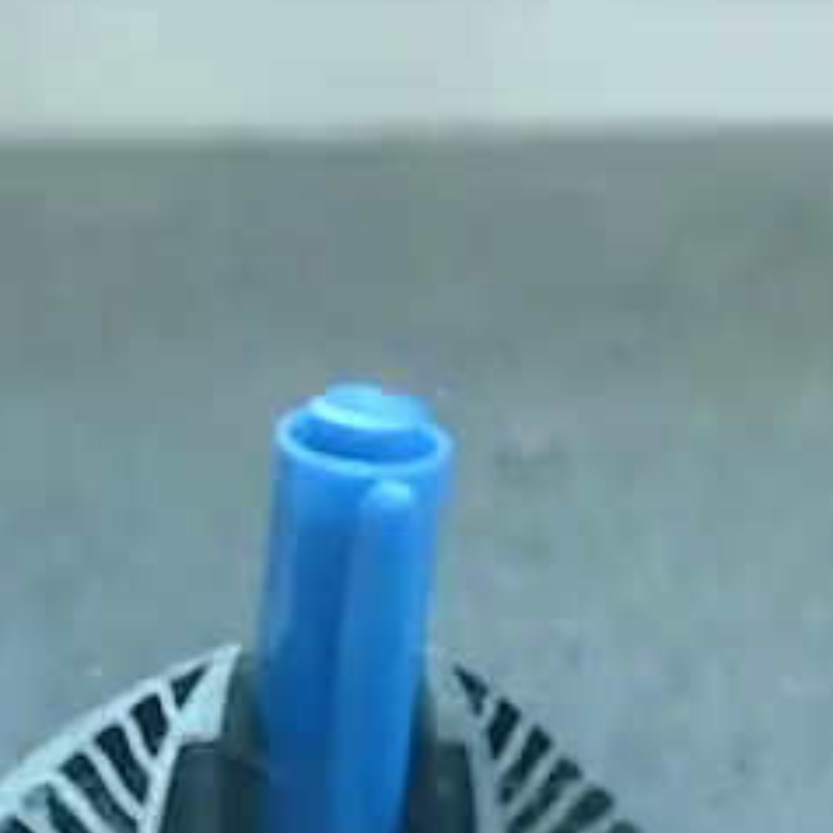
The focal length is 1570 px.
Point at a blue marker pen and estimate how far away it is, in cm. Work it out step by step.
Location: (362, 463)
Edge pixels: (260, 807), (400, 819)
Span in pixels = sqrt((400 - 260)**2 + (819 - 807)**2) = 141 px
Actual span ~ 1.1 cm
Depth = focal length * actual span / span in pixels = 1570 * 1.1 / 141 = 12.2 cm
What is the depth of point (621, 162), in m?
0.458
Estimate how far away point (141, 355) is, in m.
0.437
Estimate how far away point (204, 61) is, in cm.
51.8
